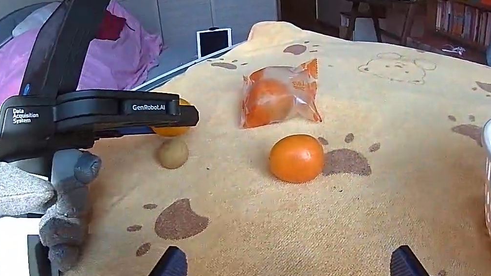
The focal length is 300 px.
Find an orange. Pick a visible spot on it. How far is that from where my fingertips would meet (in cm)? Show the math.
Where the fingertips would meet: pixel (288, 254), depth: about 12.9 cm
Orange: pixel (295, 156), depth: about 22.0 cm
Ahead = object depth - fingertip depth = 22.0 - 12.9 = 9.1 cm
Right of the fingertips: about 0.6 cm
Down from the fingertips: about -4.8 cm
Total distance = sqrt(ahead^2 + right^2 + down^2) = sqrt(9.1^2 + 0.6^2 + (-4.8)^2) = 10.3 cm
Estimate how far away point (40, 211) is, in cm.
13.8
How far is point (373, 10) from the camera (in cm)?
281.9
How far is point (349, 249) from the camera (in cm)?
18.4
